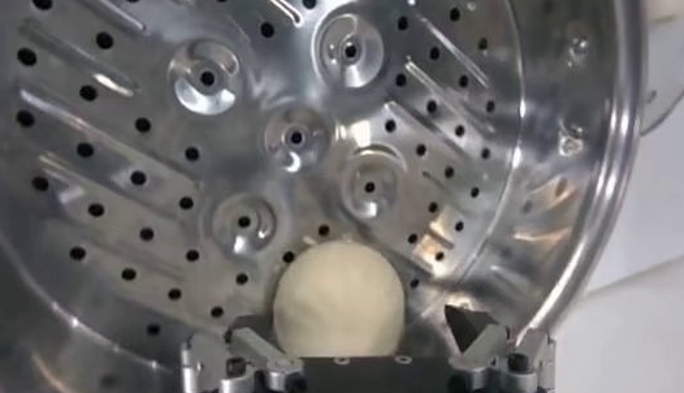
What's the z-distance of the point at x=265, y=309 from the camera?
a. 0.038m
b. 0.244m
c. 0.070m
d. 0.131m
b.
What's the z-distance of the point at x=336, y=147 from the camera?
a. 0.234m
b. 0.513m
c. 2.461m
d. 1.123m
a.
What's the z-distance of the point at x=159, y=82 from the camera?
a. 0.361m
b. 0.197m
b.
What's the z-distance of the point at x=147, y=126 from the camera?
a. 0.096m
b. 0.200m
b.
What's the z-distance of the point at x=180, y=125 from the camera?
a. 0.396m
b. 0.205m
b.
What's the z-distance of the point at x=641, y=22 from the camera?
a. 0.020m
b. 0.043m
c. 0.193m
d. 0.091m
c.
